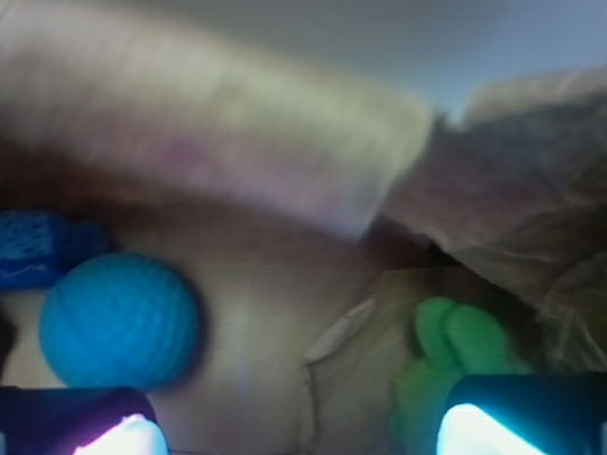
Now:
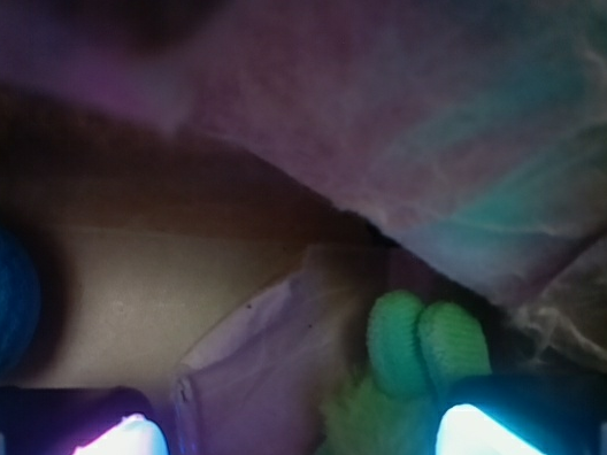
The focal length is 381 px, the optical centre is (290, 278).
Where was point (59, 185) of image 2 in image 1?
[198, 235]
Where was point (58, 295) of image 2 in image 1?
[202, 315]
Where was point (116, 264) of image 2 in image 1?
[243, 290]
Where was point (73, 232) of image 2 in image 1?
[210, 268]
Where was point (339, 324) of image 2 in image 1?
[410, 325]
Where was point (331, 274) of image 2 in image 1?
[401, 287]
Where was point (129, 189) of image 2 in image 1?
[248, 234]
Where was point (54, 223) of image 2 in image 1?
[197, 262]
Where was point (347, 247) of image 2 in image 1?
[412, 266]
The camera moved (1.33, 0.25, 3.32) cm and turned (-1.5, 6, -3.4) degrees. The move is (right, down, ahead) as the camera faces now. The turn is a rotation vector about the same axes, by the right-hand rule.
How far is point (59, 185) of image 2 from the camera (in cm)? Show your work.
Same point in image 1: (198, 235)
Lens distortion: too large to triangulate
Estimated depth ≈ 9.0 cm
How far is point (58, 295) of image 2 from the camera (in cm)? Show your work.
Same point in image 1: (202, 315)
Lens distortion: too large to triangulate
Estimated depth ≈ 8.9 cm
